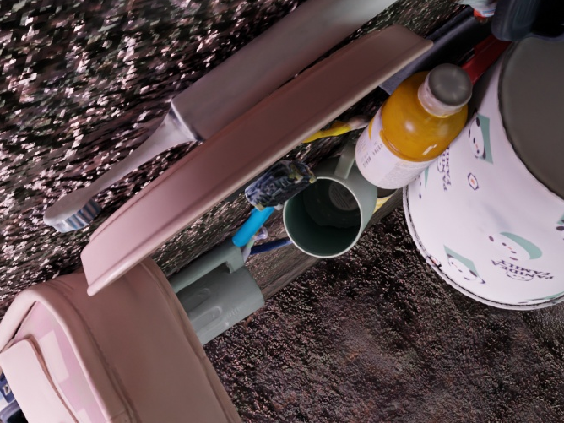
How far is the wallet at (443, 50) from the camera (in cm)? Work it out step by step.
Opposite edges: (470, 10), (386, 93)
Real span ~ 10.2 cm
Span in the image = sqrt((470 - 386)**2 + (93 - 10)**2) = 118 px
Focal length ~ 770 px
Depth = focal length * real span / span in the image = 770 * 10.2 / 118 = 66.6 cm
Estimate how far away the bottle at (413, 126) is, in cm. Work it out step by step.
Opposite edges: (463, 69), (366, 180)
Real span ~ 12.9 cm
Span in the image = sqrt((463 - 366)**2 + (180 - 69)**2) = 147 px
Depth = focal length * real span / span in the image = 770 * 12.9 / 147 = 67.6 cm
